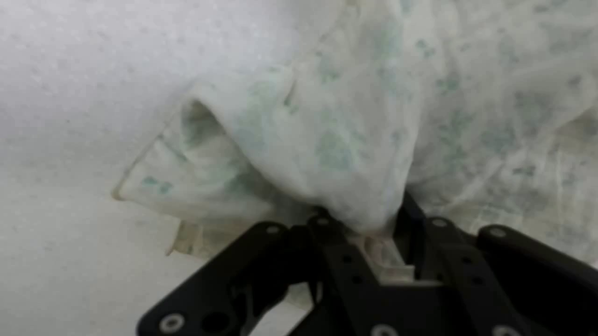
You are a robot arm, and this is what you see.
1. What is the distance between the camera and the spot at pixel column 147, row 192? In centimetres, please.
~14.5 centimeters
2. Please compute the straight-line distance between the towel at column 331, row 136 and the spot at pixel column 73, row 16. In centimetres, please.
~10.8 centimeters
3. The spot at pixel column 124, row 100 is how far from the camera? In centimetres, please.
~14.5 centimeters
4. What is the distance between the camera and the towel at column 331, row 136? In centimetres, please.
~13.4 centimeters
